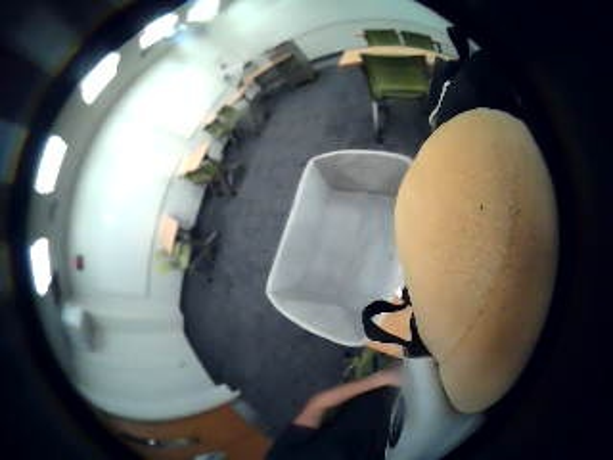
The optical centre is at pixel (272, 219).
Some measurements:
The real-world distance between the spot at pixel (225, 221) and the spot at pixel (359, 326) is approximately 2.04m.
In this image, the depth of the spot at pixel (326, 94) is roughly 1.66m.
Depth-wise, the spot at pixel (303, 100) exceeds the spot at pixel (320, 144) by 0.43m.
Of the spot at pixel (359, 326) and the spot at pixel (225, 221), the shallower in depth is the spot at pixel (359, 326).
